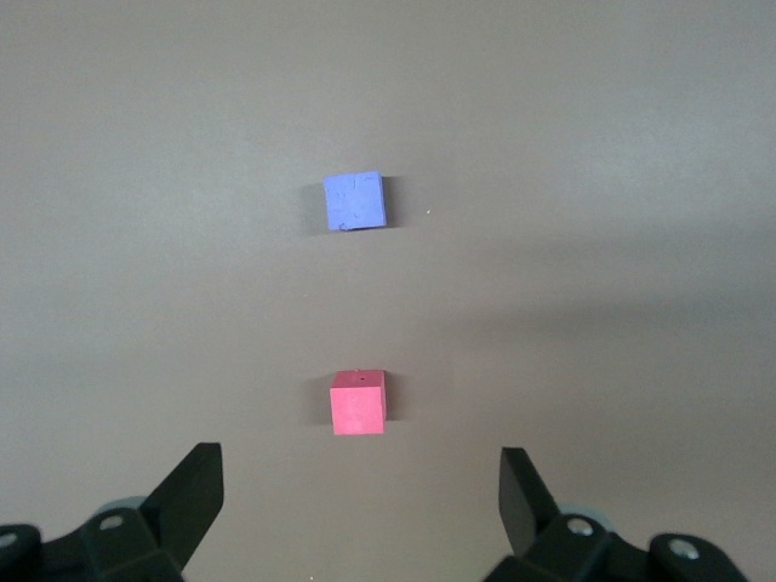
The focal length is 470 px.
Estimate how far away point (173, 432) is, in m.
0.629
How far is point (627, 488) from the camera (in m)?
0.620
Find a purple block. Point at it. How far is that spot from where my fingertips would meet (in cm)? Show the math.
Where the fingertips would meet: at (362, 473), depth ~ 16.4 cm
Purple block: at (354, 194), depth ~ 51.3 cm
Ahead = object depth - fingertip depth = 51.3 - 16.4 = 34.9 cm
Right of the fingertips ~ -3.0 cm
Down from the fingertips ~ -17.3 cm
Total distance = sqrt(ahead**2 + right**2 + down**2) = sqrt(34.9**2 + (-3.0)**2 + (-17.3)**2) = 39.1 cm
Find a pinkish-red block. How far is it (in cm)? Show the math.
Location: (357, 391)
Edges: (356, 370), (359, 433)
Size in the image = sqrt((359 - 356)**2 + (433 - 370)**2) = 63 px
Actual size ~ 7.8 cm
Distance = focal length * actual size / size in the image = 470 * 7.8 / 63 = 58.2 cm
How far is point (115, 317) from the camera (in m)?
0.603
